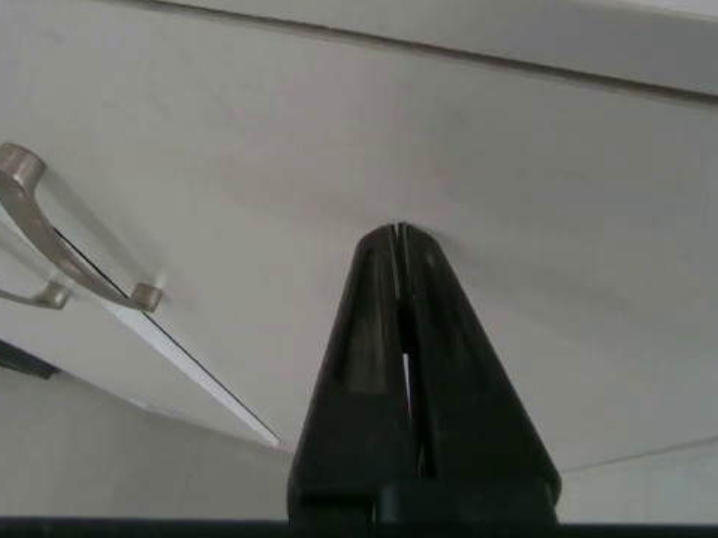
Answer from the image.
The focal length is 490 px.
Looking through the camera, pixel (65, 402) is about 931 millimetres away.
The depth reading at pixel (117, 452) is 884 millimetres.
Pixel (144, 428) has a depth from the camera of 893 millimetres.
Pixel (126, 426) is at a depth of 904 millimetres.
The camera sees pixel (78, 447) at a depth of 891 millimetres.
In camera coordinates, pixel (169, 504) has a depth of 837 millimetres.
